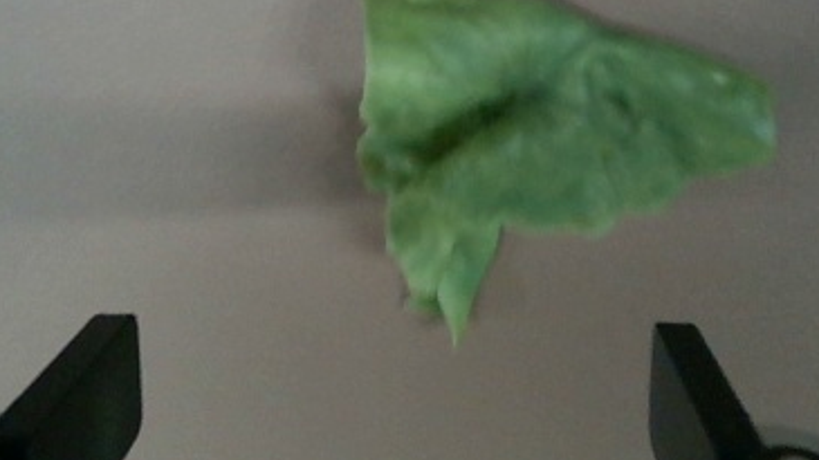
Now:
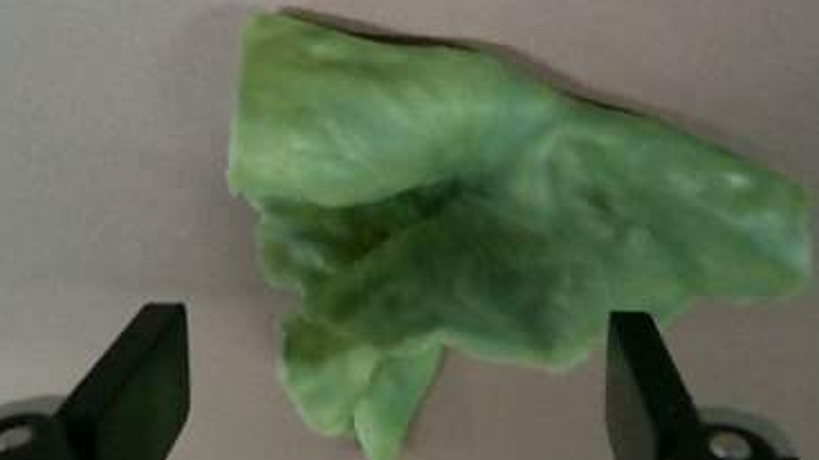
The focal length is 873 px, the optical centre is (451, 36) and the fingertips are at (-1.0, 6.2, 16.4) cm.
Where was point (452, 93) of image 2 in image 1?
[515, 23]
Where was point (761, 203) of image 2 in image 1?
[737, 93]
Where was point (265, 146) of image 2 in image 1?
[390, 63]
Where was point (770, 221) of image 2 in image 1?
[744, 106]
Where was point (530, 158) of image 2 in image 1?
[572, 69]
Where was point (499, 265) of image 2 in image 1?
[547, 156]
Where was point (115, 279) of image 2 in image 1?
[235, 201]
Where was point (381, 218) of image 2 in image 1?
[455, 127]
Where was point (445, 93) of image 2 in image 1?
[510, 23]
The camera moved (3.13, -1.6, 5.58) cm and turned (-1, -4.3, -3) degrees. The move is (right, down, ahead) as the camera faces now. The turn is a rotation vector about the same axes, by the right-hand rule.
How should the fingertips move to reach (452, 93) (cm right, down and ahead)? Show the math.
In image 1: (515, 23)
Lens distortion: small
Corrected for the turn = (515, 23) rotated by (1, 4.3, 3) degrees = (582, 13)
Shift in x = 582 - 452 = 130 px
Pixels from centre = 582 - 451 = 131 px
Depth = (focal length × move right - pixels from centre × move ahead) / shift = (873 × 3.13 - 131 × 5.58) / 130 = (2732.49 - 730.98) / 130 = 2001.51 / 130 = 15.4 cm
Right of the camera = (x - centre x) × depth / focal length = (452 - 451) × 15.4 / 873 = 0.0 cm
Down from the camera = (y - centre y) × depth / focal length = (93 - 36) × 15.4 / 873 = 1.0 cm
Offset = (right, down, depth) - fingertips = (0.0, 1.0, 15.4) - (-1.0, 6.2, 16.4) = (1.0, -5.2, -1.0) cm
If I closed now, would that point be between the fingertips? no
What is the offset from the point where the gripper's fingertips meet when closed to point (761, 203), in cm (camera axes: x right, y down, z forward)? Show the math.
In image 1: (737, 93)
Lens distortion: small
Corrected for the turn = (737, 93) rotated by (1, 4.3, 3) degrees = (808, 96)
Shift in y = 96 - 203 = -107 px
Pixels from centre = 96 - 36 = 60 px
Depth = (focal length × move down - pixels from centre × move ahead) / shift = (873 × (-1.6) - 60 × 5.58) / (-107) = (-1396.8 - 334.8) / (-107) = -1731.6 / (-107) = 16.2 cm
Right of the camera = (x - centre x) × depth / focal length = (761 - 451) × 16.2 / 873 = 5.8 cm
Down from the camera = (y - centre y) × depth / focal length = (203 - 36) × 16.2 / 873 = 3.1 cm
Offset = (right, down, depth) - fingertips = (5.8, 3.1, 16.2) - (-1.0, 6.2, 16.4) = (6.8, -3.1, -0.2) cm
If I closed now, would that point be between the fingertips? no
